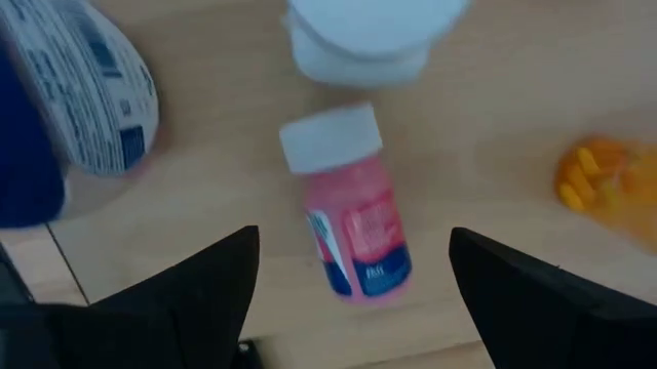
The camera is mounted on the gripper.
Question: Before approaching the pink bottle at pixel (350,218), how far must I move horizontally and vertically to be lined up in cm?
Answer: 0.3 cm to the left / 0.1 cm up.

Question: How far forward must the end effector still travel before its fingertips come level with the pink bottle at pixel (350,218) in cm?
Answer: 1.8 cm.

Question: How far do I need to slide sideways to line up with the blue-capped bottle at pixel (62,113) in cm?
Answer: 7.9 cm to the left.

Question: Compute the distance from the fingertips to the white-capped bottle at pixel (366,36). Answer in cm.
Answer: 6.7 cm.

